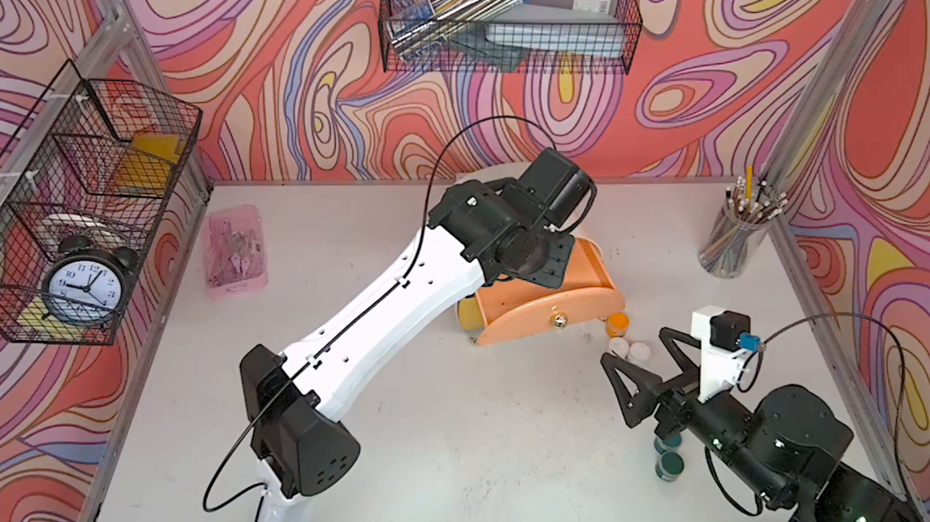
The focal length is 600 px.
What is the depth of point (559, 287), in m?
0.679
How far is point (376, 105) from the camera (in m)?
1.127
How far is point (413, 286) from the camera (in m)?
0.501
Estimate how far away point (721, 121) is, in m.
1.160
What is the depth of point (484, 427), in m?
0.911
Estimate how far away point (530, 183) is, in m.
0.575
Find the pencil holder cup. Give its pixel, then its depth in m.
(749, 205), 0.969 m
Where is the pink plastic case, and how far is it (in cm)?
(233, 254), 109.1 cm
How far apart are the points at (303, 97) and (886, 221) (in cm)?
100.5
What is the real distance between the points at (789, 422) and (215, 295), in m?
0.907
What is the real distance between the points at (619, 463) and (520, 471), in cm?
14.5
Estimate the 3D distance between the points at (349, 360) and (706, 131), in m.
0.960
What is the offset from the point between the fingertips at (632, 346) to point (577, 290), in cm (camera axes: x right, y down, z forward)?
-5.2, -6.0, 6.2
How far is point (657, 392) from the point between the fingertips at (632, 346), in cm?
10.6
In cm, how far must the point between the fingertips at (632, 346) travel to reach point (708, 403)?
11.2
